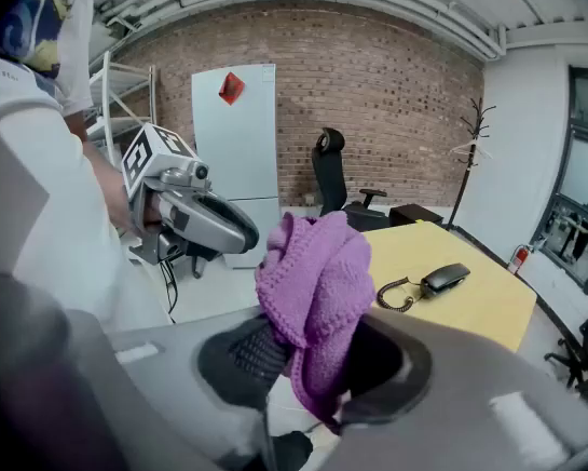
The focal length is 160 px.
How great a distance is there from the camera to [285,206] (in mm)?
1843

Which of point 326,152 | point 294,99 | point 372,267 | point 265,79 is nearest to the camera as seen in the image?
point 372,267

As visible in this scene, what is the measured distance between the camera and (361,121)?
4.268 ft

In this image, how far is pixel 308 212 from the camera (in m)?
1.827

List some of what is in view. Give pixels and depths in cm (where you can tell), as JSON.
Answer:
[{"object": "telephone", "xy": [443, 276], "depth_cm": 30.0}, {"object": "cloth", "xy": [318, 298]}]

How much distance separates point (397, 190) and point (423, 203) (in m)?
0.505

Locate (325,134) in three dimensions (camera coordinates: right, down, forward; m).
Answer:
(0.191, -0.659, 0.930)

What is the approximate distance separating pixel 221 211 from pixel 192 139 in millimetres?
1813

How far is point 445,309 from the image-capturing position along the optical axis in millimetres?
285

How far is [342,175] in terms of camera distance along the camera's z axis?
1.326 metres

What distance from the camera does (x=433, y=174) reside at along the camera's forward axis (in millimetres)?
1522

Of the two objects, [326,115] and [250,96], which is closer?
[250,96]

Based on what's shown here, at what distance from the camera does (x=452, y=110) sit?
1044 millimetres

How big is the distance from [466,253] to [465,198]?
2.253 metres

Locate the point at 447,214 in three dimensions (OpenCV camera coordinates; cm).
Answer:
(229.0, -28.4, 180.0)

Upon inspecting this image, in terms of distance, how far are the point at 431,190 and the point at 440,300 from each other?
209.2cm

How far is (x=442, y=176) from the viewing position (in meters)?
1.521

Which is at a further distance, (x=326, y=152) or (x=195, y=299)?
(x=195, y=299)
